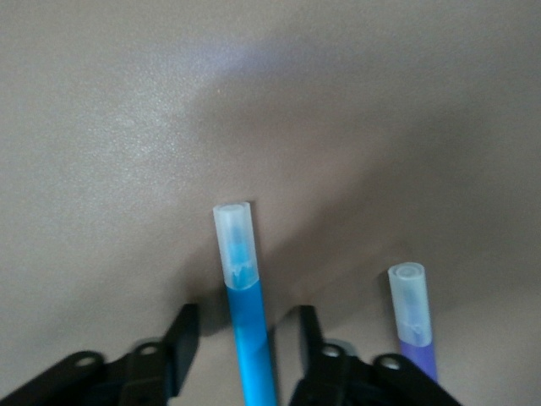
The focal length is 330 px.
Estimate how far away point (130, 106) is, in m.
0.134
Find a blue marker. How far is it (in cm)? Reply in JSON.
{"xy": [250, 337], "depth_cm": 14.8}
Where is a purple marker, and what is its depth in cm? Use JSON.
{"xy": [415, 313], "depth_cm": 14.7}
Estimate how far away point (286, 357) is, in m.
0.163
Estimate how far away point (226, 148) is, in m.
0.138
